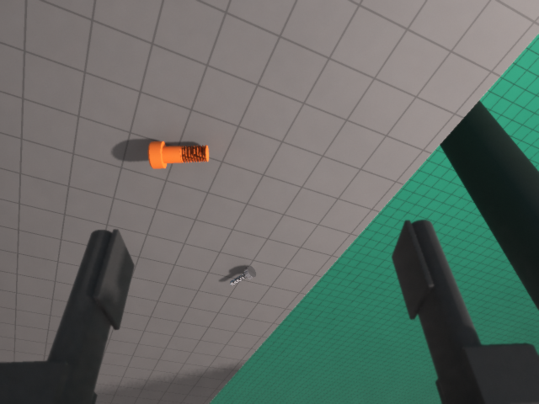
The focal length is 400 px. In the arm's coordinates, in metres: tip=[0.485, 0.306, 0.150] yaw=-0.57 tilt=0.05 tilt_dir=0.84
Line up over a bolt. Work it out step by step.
Bolt: at (175, 154)
Going straight down, the gripper lands at: (256, 74)
Error right in the image: about -0.057 m
Error up in the image: about -0.048 m
Image right, in the arm's axes = (cos(yaw), sin(yaw)) = (cos(-0.57), sin(-0.57)) = (0.842, -0.540)
Image up, in the arm's axes = (-sin(yaw), cos(yaw)) = (0.540, 0.842)
Move = error right * image right + error up * image up = -0.057 * (0.842, -0.540) + (-0.048) * (0.540, 0.842) = (-0.074, -0.010) m
Target = tip + move = (0.485, 0.306) + (-0.074, -0.010) = (0.411, 0.296) m
Distance to move = sqrt((-0.074)^2 + (-0.010)^2) = 0.075 m
Lined up already (within 0.02 m)? 0.075 >= 0.02, so no
